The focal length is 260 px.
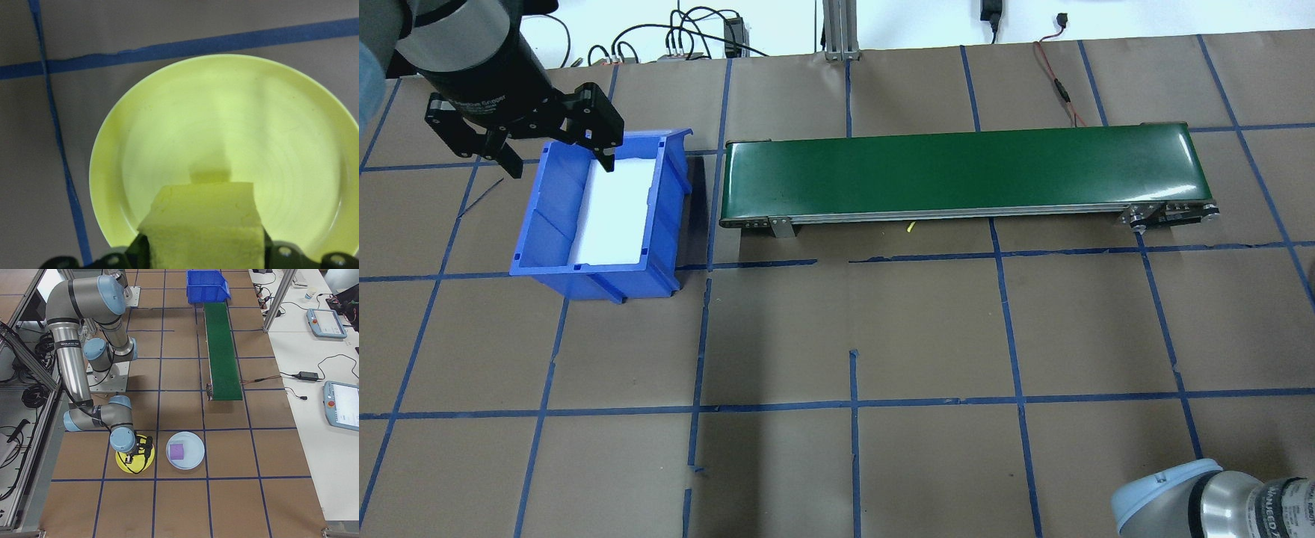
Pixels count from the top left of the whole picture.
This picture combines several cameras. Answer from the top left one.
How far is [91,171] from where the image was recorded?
18.7 cm

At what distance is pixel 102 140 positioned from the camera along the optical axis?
0.183 meters

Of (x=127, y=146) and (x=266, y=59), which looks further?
(x=127, y=146)

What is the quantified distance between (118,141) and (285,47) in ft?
0.422

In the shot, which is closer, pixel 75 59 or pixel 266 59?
pixel 266 59

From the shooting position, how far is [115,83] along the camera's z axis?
0.189 meters

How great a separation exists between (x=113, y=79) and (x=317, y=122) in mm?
142

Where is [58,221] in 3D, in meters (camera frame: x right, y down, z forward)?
(-0.110, 0.078, 0.231)

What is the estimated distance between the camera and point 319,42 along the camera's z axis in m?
0.160

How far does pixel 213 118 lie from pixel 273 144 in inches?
1.72

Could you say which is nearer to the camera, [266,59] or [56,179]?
[266,59]

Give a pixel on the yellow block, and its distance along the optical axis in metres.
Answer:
(203, 221), 0.127 metres

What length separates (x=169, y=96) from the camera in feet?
0.583

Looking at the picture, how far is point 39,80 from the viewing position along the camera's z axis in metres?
0.199

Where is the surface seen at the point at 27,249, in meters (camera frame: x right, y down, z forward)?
(-0.147, 0.109, 0.245)

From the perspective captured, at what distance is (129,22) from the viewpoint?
17.7 centimetres

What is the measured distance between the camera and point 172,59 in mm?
178

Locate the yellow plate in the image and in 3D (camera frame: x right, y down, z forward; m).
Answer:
(269, 135), at (0.059, 0.000, 0.174)

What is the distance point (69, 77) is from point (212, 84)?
0.353 feet
